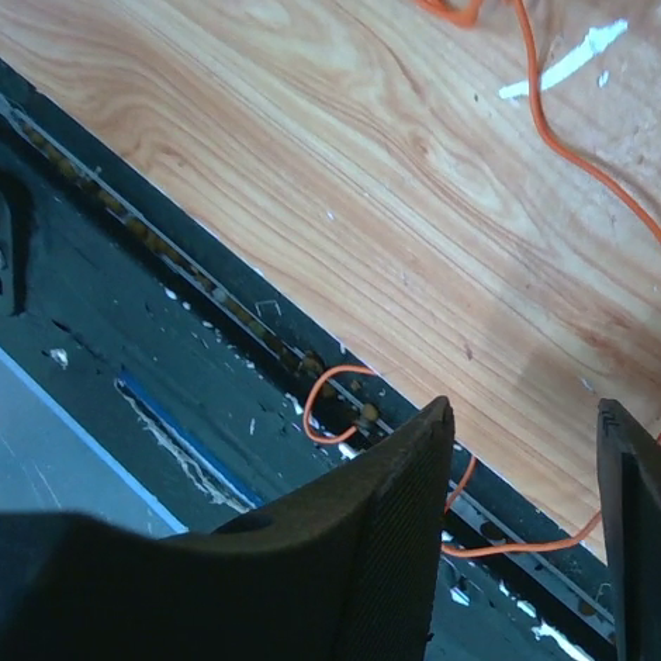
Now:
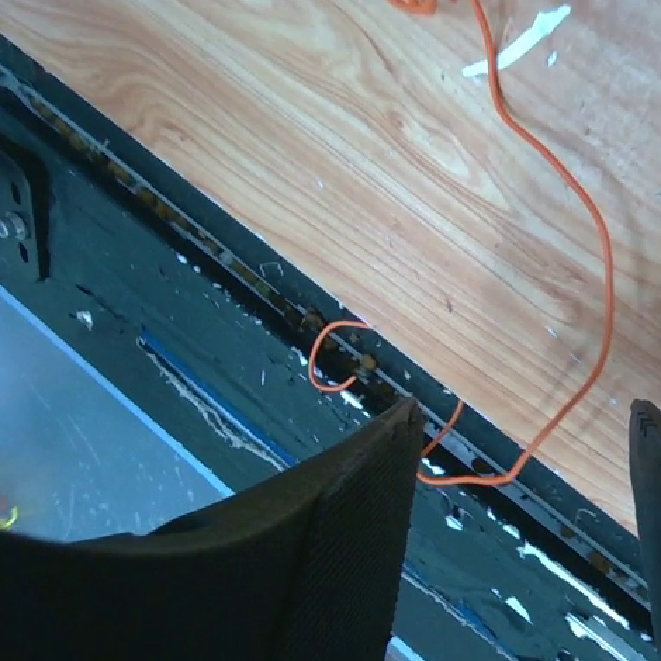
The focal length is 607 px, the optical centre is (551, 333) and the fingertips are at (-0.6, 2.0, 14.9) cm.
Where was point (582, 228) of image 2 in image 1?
[628, 268]
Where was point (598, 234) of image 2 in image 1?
[647, 275]
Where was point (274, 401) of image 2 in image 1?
[263, 453]
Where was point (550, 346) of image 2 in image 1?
[583, 400]
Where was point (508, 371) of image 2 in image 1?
[532, 427]
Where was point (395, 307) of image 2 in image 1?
[407, 352]
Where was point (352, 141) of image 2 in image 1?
[369, 168]
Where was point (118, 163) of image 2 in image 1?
[109, 192]
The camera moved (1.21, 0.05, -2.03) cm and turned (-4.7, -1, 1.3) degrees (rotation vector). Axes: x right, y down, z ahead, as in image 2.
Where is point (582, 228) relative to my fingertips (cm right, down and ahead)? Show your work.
Same point in image 1: (628, 268)
Lens distortion: small
With the camera's turn undone = (628, 268) rotated by (4.7, 1, -1.3) degrees = (638, 215)
Disparity in x = 638 - 582 = 56 px
Pixels from centre = 638 - 551 = 87 px
Depth = (focal length * move right - pixels from centre * move ahead) / disparity = (607 * 1.21 - 87 * (-2.03)) / 56 = (734.47 - (-176.61)) / 56 = 911.08 / 56 = 16.3 cm
Right of the camera = (x - centre x) * depth / focal length = (582 - 551) * 16.3 / 607 = 0.8 cm
Down from the camera = (y - centre y) * depth / focal length = (228 - 333) * 16.3 / 607 = -2.8 cm
Offset = (right, down, depth) - fingertips = (0.8, -2.8, 16.3) - (-0.6, 2.0, 14.9) = (1.4, -4.8, 1.4) cm
Would the fingertips close on that exact spot? no
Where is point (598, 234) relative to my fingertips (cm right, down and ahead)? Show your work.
Same point in image 1: (647, 275)
Lens distortion: small
With the camera's turn undone = (647, 275) rotated by (4.7, 1, -1.3) degrees = (657, 222)
Disparity in x = 657 - 598 = 59 px
Pixels from centre = 657 - 551 = 106 px
Depth = (focal length * move right - pixels from centre * move ahead) / disparity = (607 * 1.21 - 106 * (-2.03)) / 59 = (734.47 - (-215.18)) / 59 = 949.65 / 59 = 16.1 cm
Right of the camera = (x - centre x) * depth / focal length = (598 - 551) * 16.1 / 607 = 1.2 cm
Down from the camera = (y - centre y) * depth / focal length = (234 - 333) * 16.1 / 607 = -2.6 cm
Offset = (right, down, depth) - fingertips = (1.2, -2.6, 16.1) - (-0.6, 2.0, 14.9) = (1.8, -4.6, 1.2) cm
Would the fingertips close on that exact spot? no
